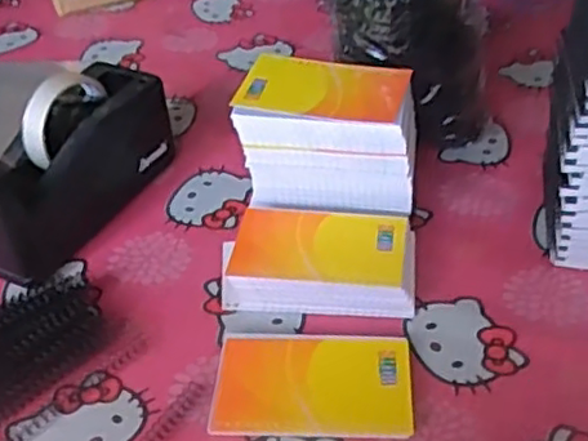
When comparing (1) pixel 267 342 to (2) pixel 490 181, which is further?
(2) pixel 490 181

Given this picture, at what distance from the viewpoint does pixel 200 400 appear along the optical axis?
53.9 cm

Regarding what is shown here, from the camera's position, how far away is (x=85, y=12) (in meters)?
1.045

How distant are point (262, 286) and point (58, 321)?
15.2cm

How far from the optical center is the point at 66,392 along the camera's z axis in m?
0.551

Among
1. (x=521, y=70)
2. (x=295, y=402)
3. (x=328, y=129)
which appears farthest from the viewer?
(x=521, y=70)

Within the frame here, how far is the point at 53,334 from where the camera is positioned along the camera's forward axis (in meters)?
0.576

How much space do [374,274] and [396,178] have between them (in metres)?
0.088

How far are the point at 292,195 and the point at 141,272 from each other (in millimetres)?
139

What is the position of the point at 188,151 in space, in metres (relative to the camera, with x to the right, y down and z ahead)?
(-0.103, -0.067, 0.772)

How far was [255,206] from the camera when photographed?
2.225ft

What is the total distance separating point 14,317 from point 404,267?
11.40 inches

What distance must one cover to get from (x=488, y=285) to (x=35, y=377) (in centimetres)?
34.3

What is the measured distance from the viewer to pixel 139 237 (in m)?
0.682

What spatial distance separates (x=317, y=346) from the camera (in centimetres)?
55.8

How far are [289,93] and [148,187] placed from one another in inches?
6.94

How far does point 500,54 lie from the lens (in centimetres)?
88.4

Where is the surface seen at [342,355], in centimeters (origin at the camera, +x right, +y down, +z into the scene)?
(3.4, 9.4, 55.0)

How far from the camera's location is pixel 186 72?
0.906m

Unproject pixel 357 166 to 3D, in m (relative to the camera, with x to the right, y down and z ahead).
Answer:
(0.051, -0.043, 0.627)

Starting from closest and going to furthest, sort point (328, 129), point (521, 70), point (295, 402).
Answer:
point (295, 402) → point (328, 129) → point (521, 70)

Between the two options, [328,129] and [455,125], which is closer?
[328,129]
